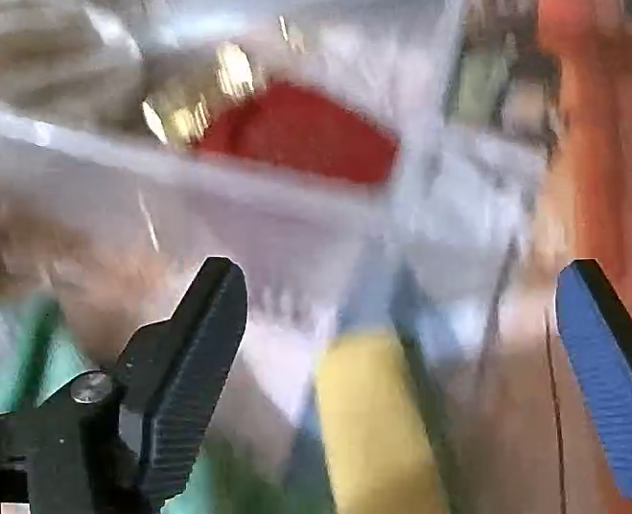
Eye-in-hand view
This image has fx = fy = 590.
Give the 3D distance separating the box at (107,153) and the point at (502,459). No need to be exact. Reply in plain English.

The straight-line distance between the box at (107,153) and the point at (502,459) is 138mm.

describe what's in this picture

A blurry close-up between two gripper fingers, one black and one blue-faced, shows a clear container with a red item and shiny gold-colored bits, a yellow object below it, and something long and orange on the right.

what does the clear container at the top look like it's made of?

It looks like clear plastic.

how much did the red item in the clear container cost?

Can't tell from the photo.

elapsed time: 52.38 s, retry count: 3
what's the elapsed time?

52.38 s

